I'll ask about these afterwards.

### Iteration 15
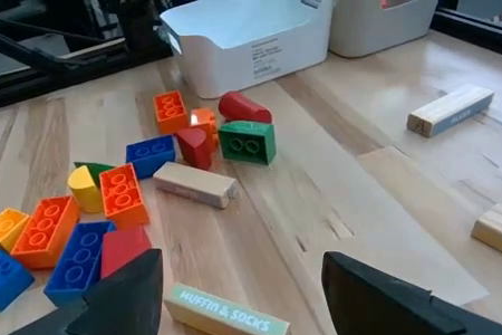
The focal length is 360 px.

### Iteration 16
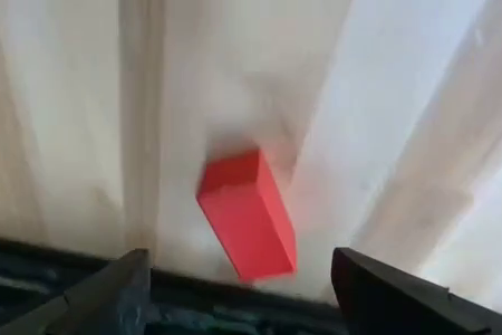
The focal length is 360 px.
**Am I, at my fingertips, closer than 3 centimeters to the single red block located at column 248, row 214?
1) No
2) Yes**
1)

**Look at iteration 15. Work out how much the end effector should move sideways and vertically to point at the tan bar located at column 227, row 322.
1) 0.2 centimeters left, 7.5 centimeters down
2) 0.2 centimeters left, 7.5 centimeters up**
1)

